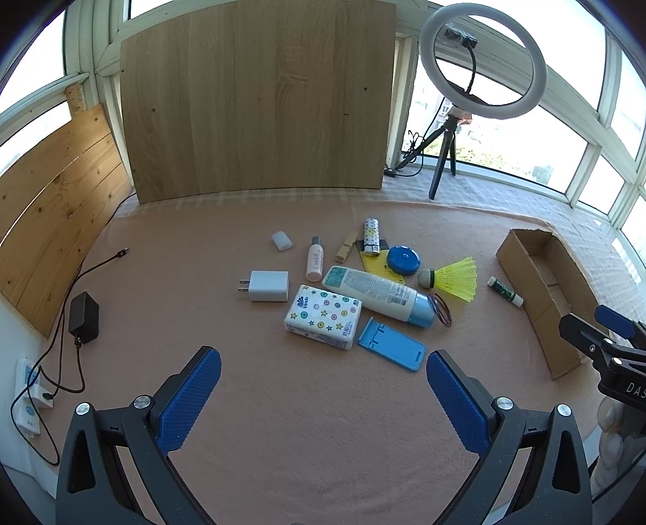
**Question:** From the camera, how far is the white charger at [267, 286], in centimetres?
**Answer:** The camera is 29.2 centimeters from the white charger at [267, 286].

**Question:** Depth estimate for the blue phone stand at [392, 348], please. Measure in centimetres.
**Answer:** It's about 26.6 centimeters away.

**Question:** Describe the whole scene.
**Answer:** A wide-angle view shows a group of small everyday items, including a tube, a charger and a shuttlecock, spread on a pinkish-brown surface. Robot grippers with blue pads reach in from the bottom and right edges. Large windows and wooden panels surround the area, with an open cardboard box on the right.

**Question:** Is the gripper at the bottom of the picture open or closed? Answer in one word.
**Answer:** Open

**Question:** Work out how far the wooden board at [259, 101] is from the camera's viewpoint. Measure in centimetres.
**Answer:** The camera is 35.5 centimeters from the wooden board at [259, 101].

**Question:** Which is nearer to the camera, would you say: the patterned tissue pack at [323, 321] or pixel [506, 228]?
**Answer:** I'd say the patterned tissue pack at [323, 321].

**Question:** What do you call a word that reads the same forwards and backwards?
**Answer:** A palindrome

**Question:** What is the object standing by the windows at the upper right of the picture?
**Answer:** It is a ring light on a black tripod.

